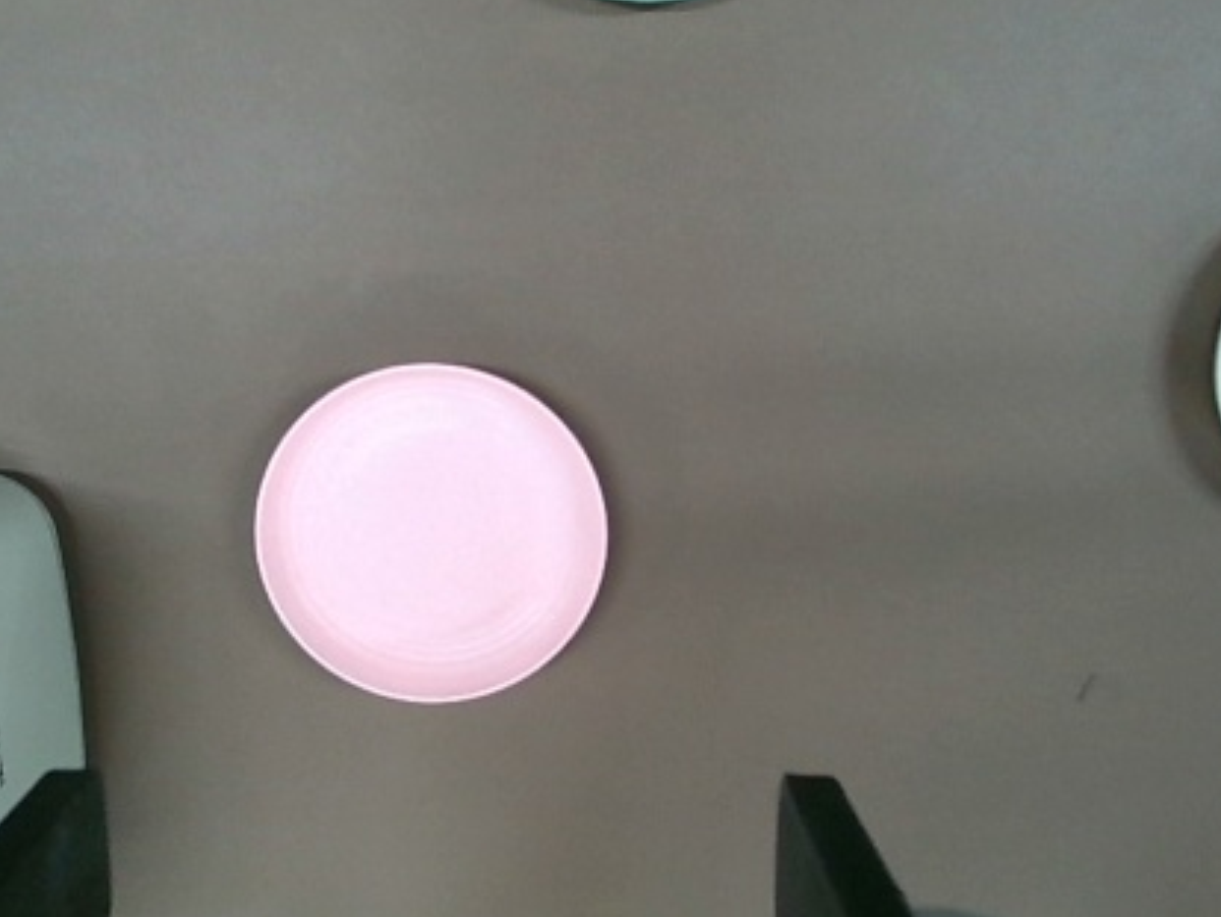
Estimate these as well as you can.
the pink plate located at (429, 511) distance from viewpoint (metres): 0.665
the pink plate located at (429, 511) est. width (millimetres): 198
